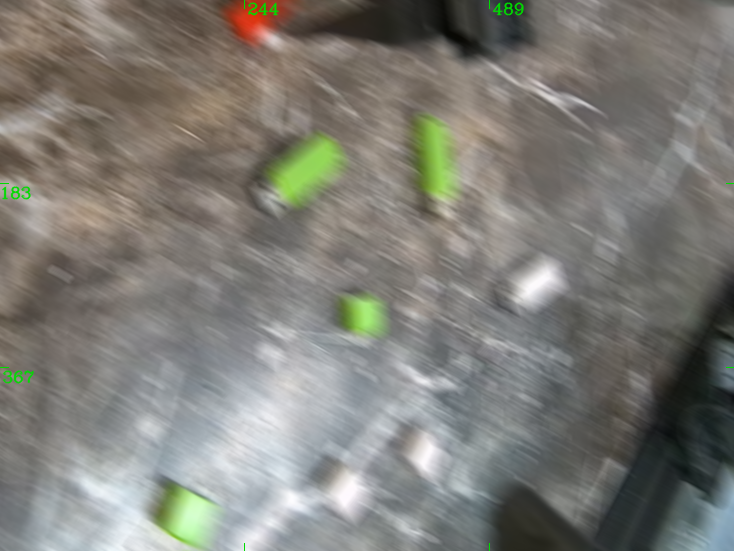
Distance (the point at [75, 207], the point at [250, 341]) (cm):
9.9
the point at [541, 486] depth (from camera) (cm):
41.5
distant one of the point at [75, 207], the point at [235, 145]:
point at [235, 145]
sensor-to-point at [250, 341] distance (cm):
27.5
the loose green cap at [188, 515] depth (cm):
24.3
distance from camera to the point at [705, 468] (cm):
52.8
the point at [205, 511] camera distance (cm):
24.9
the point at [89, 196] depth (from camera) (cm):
22.3
